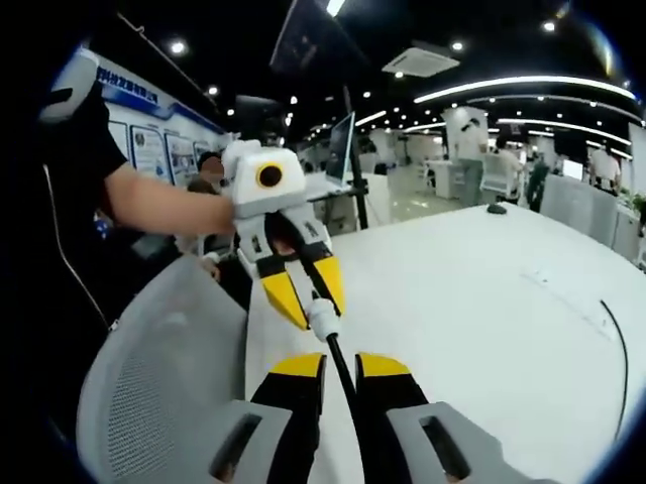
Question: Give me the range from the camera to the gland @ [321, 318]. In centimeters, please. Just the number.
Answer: 13.7

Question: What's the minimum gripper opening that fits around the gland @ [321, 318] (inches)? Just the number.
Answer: 0.8

